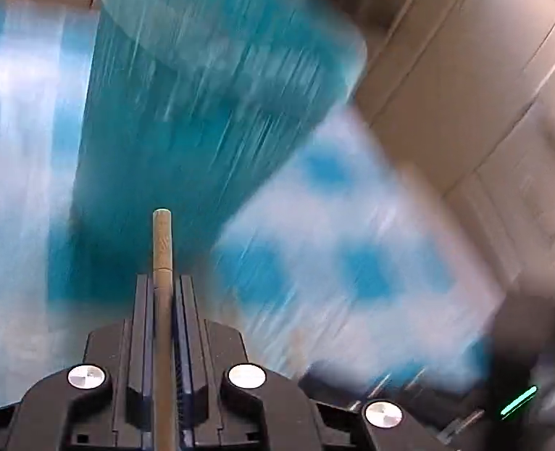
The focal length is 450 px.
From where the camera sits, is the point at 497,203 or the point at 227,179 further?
the point at 497,203

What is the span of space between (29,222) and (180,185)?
11.2 cm

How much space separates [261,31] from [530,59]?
2.592ft

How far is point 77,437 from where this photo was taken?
65 mm

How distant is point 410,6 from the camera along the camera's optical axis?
1053 mm

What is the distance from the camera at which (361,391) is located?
279mm

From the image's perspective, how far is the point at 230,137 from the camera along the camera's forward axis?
7.21 inches

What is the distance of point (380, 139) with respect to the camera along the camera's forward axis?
118.5 centimetres

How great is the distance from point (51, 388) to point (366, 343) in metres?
0.287

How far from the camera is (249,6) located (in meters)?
0.245

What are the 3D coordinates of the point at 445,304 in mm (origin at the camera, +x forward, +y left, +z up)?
(395, -161, -75)

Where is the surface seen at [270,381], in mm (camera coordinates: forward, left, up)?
(83, 0, -30)

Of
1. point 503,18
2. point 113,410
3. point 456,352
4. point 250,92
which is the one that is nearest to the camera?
point 113,410

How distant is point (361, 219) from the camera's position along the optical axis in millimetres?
412

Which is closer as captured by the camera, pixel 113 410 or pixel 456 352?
pixel 113 410

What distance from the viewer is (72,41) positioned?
0.353 metres

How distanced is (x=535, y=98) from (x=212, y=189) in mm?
833

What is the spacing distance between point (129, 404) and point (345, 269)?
300mm

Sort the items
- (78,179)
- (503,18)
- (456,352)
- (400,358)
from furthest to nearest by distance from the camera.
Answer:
(503,18) > (456,352) > (400,358) > (78,179)

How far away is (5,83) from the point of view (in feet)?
0.943

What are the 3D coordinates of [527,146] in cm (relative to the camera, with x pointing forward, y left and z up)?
(79.9, -52.3, 13.8)

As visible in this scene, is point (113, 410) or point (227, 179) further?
point (227, 179)

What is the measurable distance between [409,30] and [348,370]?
3.330ft
